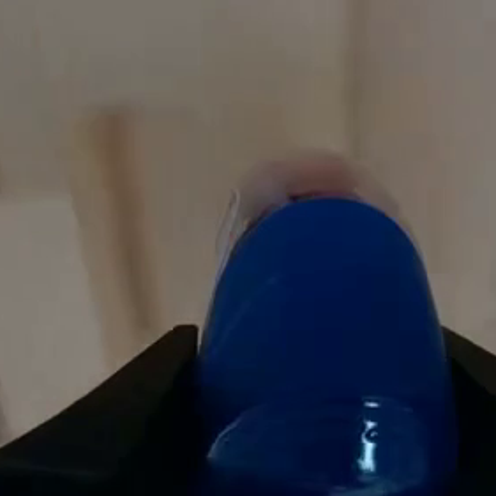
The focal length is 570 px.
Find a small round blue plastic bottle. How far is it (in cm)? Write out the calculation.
Pixel: (325, 405)
Edges: (198, 383), (449, 383)
Size in pixels = 449 - 198 = 251 px
Real size ~ 3.6 cm
Distance = focal length * real size / size in pixels = 570 * 3.6 / 251 = 8.2 cm
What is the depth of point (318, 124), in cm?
18.7
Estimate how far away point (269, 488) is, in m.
0.08
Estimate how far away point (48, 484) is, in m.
0.04
